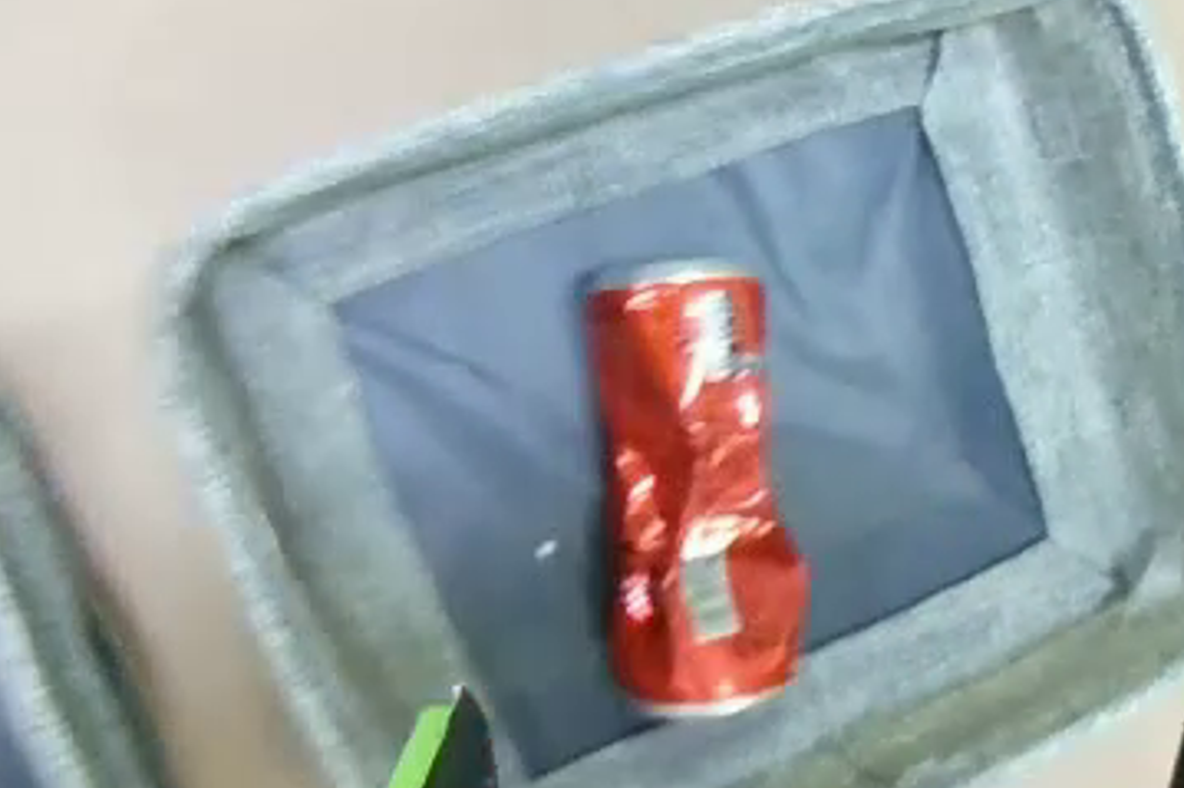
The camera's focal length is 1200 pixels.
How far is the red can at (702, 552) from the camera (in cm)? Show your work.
True size ≈ 12.6 cm
Edges: (681, 260), (715, 714)
Size in pixels = sqrt((715 - 681)^2 + (714 - 260)^2) = 455 px
Distance = focal length * true size / size in pixels = 1200 * 12.6 / 455 = 33.2 cm
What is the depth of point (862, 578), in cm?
39.6
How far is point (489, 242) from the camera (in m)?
0.342
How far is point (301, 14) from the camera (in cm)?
32.2
